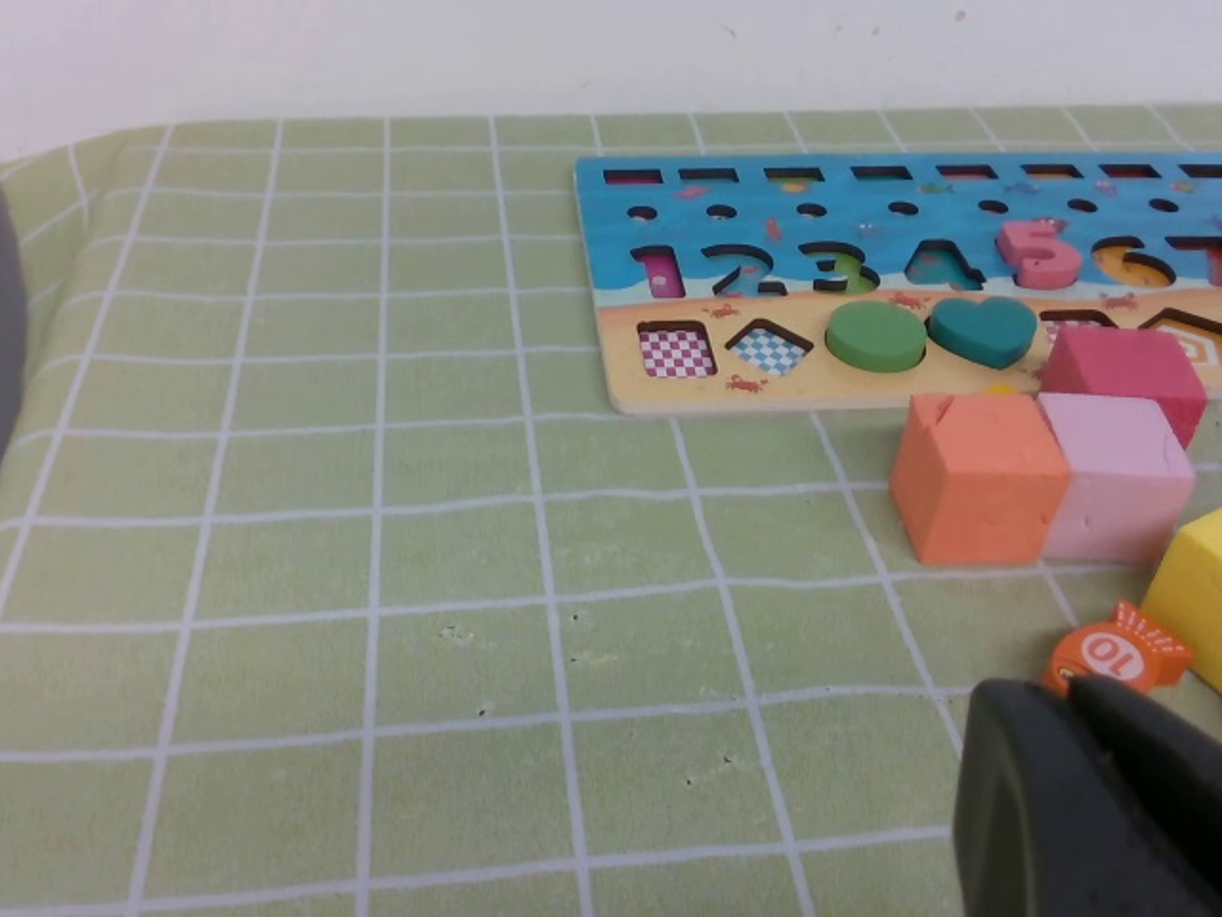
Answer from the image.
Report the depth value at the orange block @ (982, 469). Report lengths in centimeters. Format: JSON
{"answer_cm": 31.5}

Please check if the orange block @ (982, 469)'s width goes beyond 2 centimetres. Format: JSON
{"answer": true}

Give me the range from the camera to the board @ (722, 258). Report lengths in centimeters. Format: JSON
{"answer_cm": 46.1}

